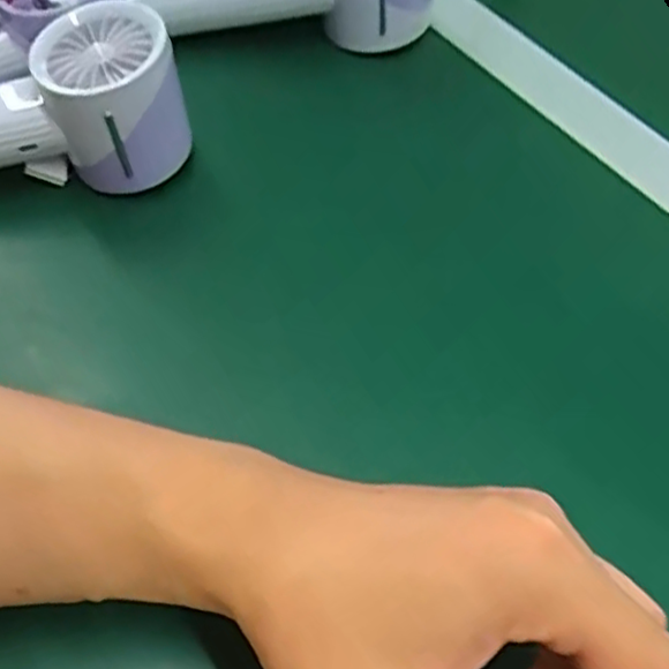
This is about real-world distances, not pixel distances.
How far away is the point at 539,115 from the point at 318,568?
1.169 ft

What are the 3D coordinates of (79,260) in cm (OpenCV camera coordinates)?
(-12.9, -3.7, 37.3)

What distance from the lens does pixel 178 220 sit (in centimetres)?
39.6

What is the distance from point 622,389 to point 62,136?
0.349 metres

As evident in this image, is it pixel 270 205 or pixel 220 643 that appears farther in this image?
pixel 270 205

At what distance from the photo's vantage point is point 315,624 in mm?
189

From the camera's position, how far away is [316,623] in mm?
189

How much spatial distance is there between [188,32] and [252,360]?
17.9 centimetres

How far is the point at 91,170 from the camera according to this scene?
0.361 m

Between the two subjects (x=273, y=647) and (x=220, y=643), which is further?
(x=220, y=643)

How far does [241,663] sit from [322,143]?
29.7 cm

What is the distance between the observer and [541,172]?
1.548 feet

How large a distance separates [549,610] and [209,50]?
357 millimetres

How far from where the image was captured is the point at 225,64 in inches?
16.97

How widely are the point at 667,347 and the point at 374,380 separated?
0.170 metres

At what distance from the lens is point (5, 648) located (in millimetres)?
233

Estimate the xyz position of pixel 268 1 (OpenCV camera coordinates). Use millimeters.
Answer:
(-39, -180, 439)

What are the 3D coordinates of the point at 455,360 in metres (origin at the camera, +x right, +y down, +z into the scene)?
(0.073, 0.018, 0.478)

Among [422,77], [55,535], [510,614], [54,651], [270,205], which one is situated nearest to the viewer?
[510,614]

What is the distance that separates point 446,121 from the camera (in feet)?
1.532

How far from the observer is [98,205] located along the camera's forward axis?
1.257 feet

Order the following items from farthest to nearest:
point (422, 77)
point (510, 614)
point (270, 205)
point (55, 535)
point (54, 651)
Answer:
point (422, 77) → point (270, 205) → point (54, 651) → point (55, 535) → point (510, 614)
